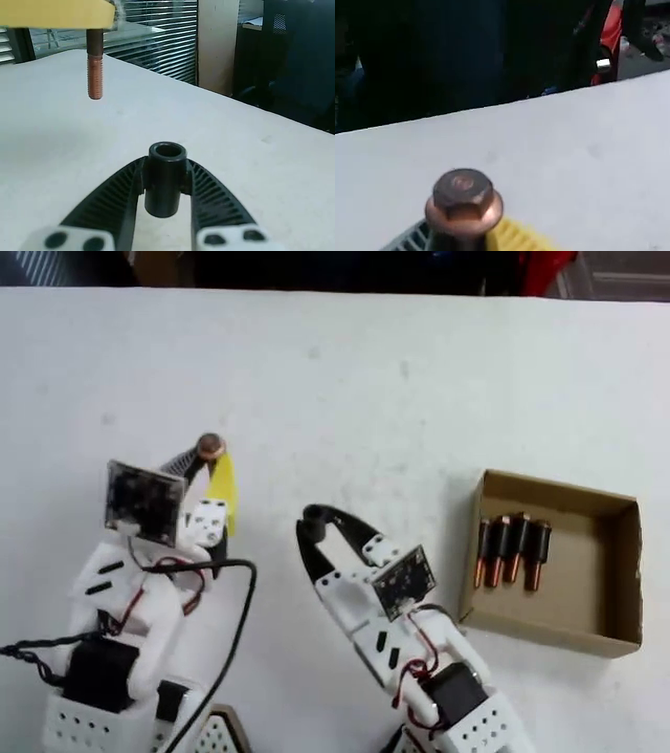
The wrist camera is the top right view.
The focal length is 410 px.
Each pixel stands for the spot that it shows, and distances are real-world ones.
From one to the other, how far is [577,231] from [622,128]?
156 mm

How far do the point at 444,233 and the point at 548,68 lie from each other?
0.790 meters

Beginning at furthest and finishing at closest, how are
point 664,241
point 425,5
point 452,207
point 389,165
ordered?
point 425,5 → point 389,165 → point 664,241 → point 452,207

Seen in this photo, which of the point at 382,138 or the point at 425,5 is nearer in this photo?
the point at 382,138

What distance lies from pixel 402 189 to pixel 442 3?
1.190 feet

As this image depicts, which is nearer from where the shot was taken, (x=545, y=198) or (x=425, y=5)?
(x=545, y=198)

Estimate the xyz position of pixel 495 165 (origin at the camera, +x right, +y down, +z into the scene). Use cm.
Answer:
(-0.7, 4.4, 44.5)

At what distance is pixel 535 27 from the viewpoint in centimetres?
79.4

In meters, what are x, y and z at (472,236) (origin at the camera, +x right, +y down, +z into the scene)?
(-0.008, 0.031, 0.113)

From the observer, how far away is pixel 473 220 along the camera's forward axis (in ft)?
0.372

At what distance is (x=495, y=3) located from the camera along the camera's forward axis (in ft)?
2.301

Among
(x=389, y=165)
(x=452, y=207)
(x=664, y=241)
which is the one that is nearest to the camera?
(x=452, y=207)

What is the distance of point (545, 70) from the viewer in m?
0.884

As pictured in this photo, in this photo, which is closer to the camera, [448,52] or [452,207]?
[452,207]

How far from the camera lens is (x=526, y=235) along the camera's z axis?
0.109m

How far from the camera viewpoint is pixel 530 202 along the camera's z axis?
0.394 meters

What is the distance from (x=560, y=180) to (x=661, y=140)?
0.396 feet

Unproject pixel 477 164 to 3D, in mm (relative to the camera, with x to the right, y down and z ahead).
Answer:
(-27, 43, 452)

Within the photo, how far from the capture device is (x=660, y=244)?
1.120ft

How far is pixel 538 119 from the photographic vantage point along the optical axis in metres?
0.500

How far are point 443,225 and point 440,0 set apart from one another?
616 millimetres

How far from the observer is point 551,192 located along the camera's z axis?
40.1cm

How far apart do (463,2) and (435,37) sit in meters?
0.085
